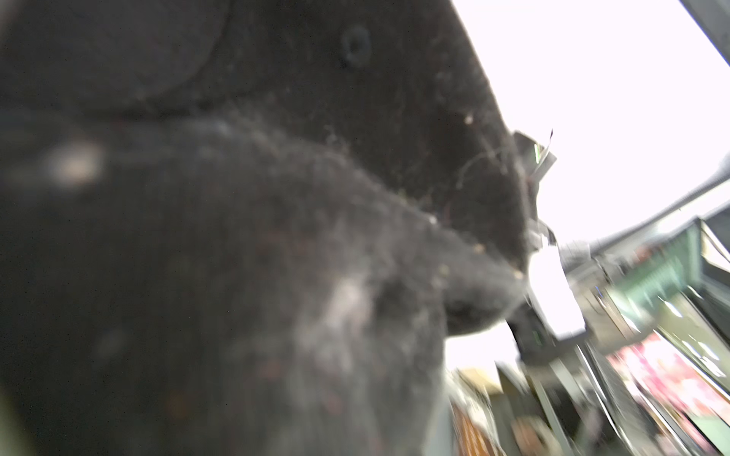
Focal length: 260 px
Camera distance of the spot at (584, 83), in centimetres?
Seen from the camera, the spot at (584, 83) lies at a depth of 56.4 cm.
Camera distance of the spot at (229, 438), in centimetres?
Seen from the camera, the spot at (229, 438) lies at a depth of 4.7 cm.
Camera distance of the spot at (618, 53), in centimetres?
Seen from the camera, the spot at (618, 53) lies at a depth of 53.5 cm.
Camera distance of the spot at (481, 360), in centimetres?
Seen from the camera, the spot at (481, 360) lies at a depth of 50.0 cm.
